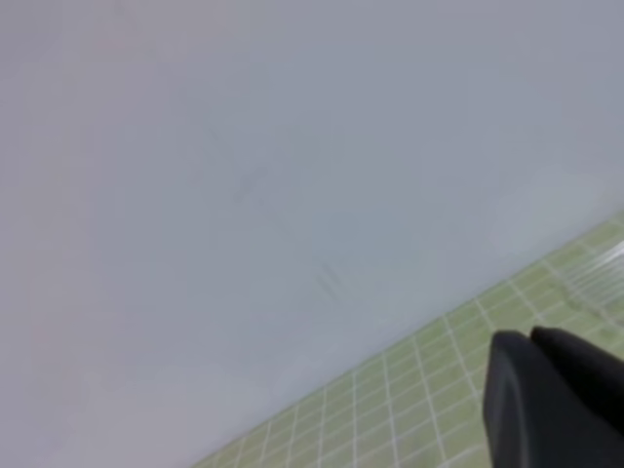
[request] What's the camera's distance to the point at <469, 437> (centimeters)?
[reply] 53.0
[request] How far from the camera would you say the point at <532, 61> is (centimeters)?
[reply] 67.3
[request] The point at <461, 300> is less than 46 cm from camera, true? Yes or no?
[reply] no
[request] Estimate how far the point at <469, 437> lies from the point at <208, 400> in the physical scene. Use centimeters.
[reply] 43.7
